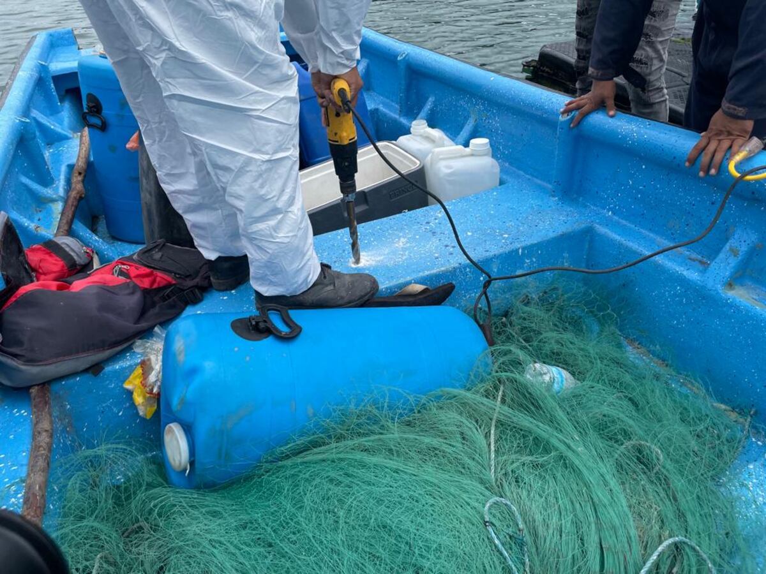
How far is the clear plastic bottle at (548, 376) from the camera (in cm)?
186.3
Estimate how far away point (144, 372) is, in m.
1.84
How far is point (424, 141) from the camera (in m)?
3.26
